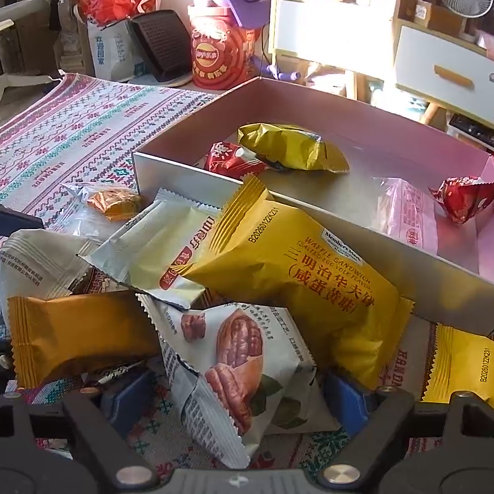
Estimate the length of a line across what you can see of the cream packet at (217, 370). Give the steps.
True span ≈ 5.3 cm
Edge pixels: (171, 390), (301, 337)
Apparent span = √((301 - 171)² + (390 - 337)²) = 140 px
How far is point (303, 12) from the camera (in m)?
0.818
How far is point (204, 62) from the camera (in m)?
1.130
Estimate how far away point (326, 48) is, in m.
0.891
